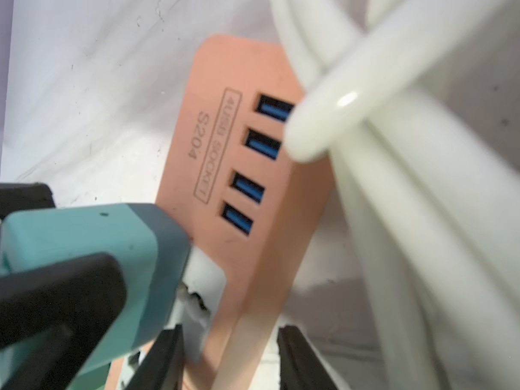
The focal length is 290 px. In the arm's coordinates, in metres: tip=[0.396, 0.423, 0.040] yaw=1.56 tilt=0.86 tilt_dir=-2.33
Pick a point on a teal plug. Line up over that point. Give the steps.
Teal plug: at (43, 237)
Spot straight below the gripper: (230, 343)
Offset right in the picture ≈ -0.017 m
Offset up in the picture ≈ 0.035 m
Picture right, in the arm's axes = (cos(yaw), sin(yaw)) = (cos(1.56), sin(1.56)) = (0.011, 1.000)
Picture up, in the arm's axes = (-sin(yaw), cos(yaw)) = (-1.000, 0.011)
Move = offset right × picture right + offset up × picture up = -0.017 × (0.011, 1.000) + 0.035 × (-1.000, 0.011) = (-0.035, -0.017) m
Target = tip + move = (0.396, 0.423) + (-0.035, -0.017) = (0.361, 0.406) m
Length of the move = √((-0.035)² + (-0.017)²) = 0.039 m
Lined up already (within 0.02 m)? 0.039 ≥ 0.02, so no
